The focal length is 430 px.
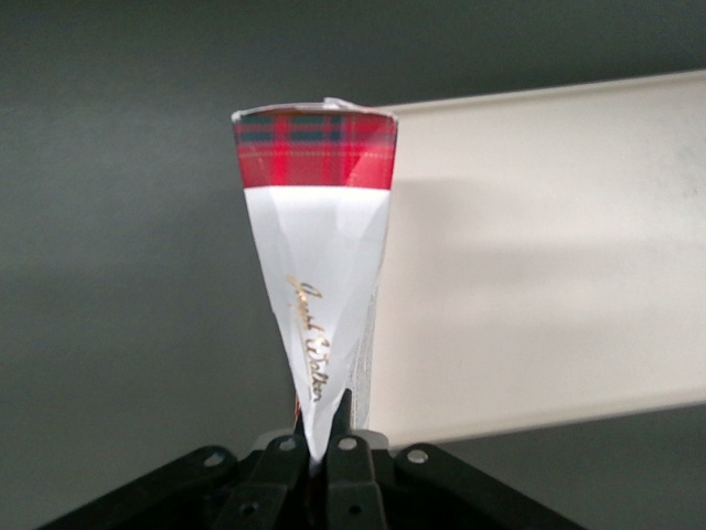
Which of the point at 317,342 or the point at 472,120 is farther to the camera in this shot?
the point at 472,120

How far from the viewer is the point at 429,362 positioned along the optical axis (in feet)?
1.153

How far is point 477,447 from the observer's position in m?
0.368

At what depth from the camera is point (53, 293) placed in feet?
1.075

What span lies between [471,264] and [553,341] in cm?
9.7

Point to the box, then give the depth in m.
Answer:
(314,242), 0.118 m

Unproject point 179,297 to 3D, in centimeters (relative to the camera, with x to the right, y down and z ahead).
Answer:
(-13.8, 2.1, 33.4)

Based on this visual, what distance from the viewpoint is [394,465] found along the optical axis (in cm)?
11.0

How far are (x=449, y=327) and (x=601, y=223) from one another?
147 mm

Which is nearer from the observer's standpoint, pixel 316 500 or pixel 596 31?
pixel 316 500

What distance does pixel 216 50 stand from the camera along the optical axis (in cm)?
30.6

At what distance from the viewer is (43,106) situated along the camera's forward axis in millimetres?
305

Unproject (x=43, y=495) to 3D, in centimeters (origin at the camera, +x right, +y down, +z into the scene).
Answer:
(-26.0, 18.7, 35.5)

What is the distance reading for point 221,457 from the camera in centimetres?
10.9

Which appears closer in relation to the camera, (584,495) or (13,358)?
(13,358)

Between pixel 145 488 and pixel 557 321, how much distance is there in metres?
0.332

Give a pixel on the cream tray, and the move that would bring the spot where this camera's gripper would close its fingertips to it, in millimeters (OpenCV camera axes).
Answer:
[528,265], offset (151, -57, 179)

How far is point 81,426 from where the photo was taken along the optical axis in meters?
0.347

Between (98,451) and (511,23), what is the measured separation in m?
0.467
